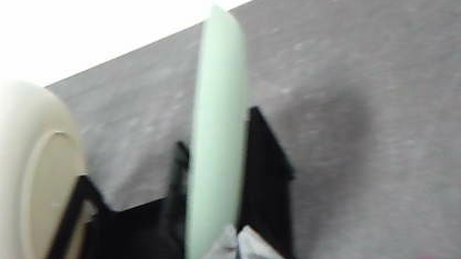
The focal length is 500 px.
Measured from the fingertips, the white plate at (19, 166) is 252 mm away.
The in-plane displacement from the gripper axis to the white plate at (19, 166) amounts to 147 mm to the left and 62 mm down.
